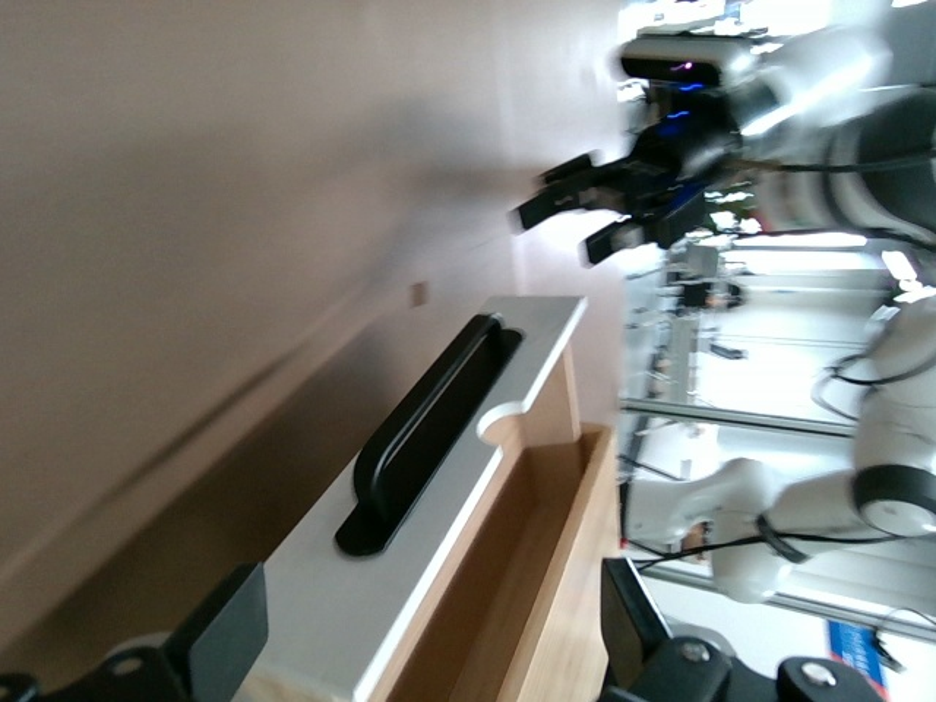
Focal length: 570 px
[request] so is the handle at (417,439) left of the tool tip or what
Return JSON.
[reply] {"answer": true}
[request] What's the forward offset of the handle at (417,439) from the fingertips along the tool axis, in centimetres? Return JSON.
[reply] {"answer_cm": 14}
